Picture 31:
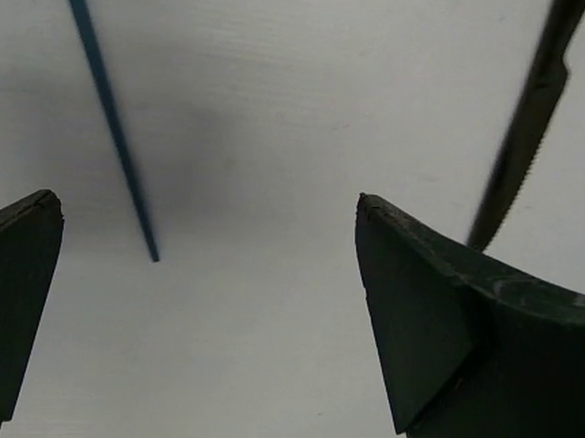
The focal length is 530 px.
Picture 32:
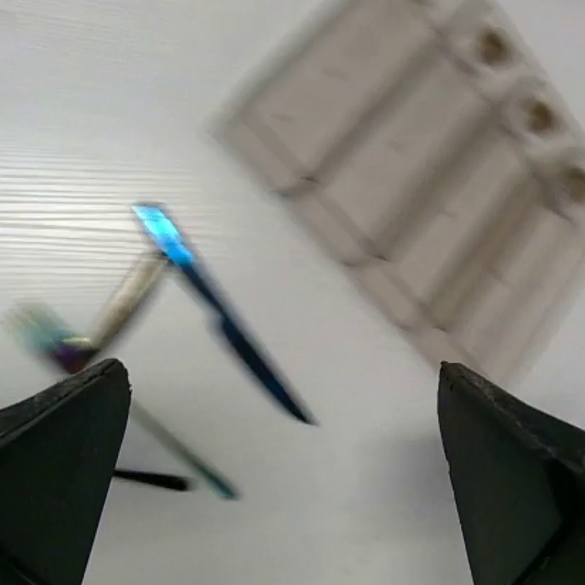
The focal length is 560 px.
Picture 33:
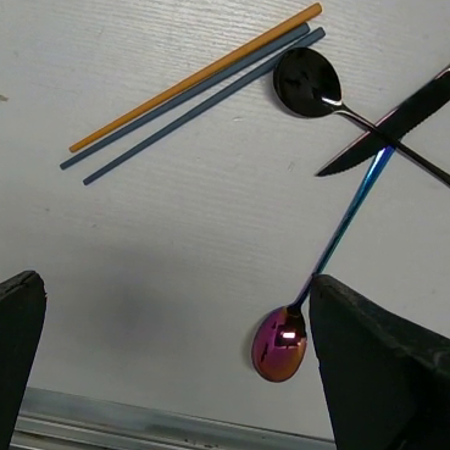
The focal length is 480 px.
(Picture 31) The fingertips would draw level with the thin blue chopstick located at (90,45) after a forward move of 0.085 meters.
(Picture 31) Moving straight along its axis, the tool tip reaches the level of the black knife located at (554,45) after 0.108 meters.
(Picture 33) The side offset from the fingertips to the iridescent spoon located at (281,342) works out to 0.067 meters to the right.
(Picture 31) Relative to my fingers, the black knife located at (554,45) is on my right.
